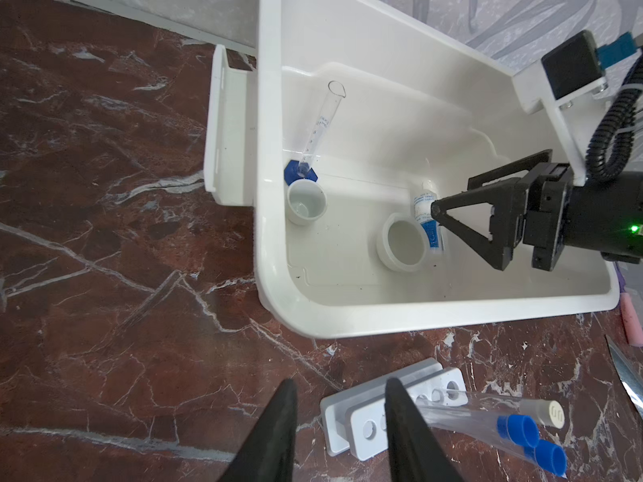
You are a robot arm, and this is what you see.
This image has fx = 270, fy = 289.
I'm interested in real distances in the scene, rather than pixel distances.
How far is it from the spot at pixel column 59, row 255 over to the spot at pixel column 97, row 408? Approximately 12cm.
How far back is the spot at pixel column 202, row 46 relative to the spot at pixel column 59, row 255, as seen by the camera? Approximately 11cm.
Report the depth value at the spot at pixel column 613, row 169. Approximately 17cm.
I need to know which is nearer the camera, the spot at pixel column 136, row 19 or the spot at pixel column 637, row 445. The spot at pixel column 136, row 19.
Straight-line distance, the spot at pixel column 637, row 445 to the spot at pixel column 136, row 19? Approximately 97cm.
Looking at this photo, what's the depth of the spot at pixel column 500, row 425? Approximately 17cm.
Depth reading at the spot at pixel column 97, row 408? Approximately 22cm.
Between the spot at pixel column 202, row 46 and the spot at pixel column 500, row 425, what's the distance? Approximately 46cm.
